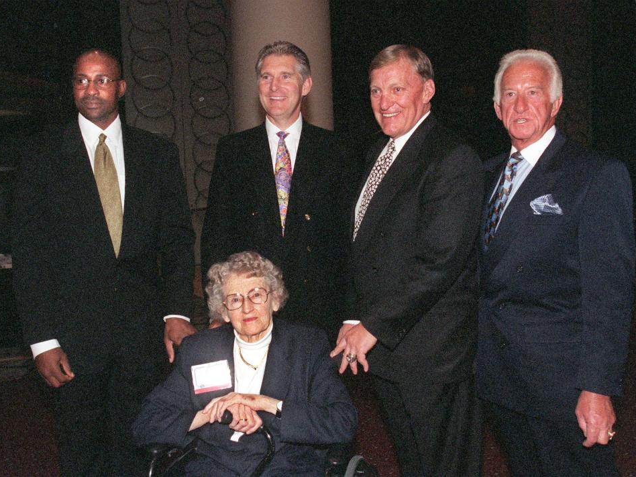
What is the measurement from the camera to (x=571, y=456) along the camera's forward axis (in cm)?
191

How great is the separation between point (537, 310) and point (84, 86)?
1673 mm

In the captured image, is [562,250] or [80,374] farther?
[80,374]

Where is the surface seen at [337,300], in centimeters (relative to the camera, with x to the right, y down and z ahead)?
(7, 24, 250)

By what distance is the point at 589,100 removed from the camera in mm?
9086

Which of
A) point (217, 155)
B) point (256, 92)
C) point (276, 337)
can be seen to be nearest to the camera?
point (276, 337)

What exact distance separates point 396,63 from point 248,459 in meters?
1.34

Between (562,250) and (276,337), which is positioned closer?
(562,250)

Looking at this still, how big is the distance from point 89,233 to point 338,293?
3.07ft

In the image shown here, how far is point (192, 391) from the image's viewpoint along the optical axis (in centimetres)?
211

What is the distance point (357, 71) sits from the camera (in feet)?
27.9

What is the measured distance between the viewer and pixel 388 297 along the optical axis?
6.37 ft

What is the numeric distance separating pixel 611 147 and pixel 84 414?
815 cm

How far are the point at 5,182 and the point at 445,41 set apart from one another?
19.1 feet

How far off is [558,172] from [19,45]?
588 centimetres

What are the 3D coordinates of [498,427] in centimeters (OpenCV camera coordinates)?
(61, 63, 218)

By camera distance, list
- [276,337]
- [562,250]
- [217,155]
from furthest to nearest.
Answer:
[217,155] > [276,337] > [562,250]

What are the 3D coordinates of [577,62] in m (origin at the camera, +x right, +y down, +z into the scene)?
(3.61, -2.45, 9.02)

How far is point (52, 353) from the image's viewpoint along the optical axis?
221 cm

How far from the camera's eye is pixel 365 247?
208 centimetres

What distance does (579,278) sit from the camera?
6.01 ft

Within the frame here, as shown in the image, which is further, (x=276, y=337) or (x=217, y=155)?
(x=217, y=155)

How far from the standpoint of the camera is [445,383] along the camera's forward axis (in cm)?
203
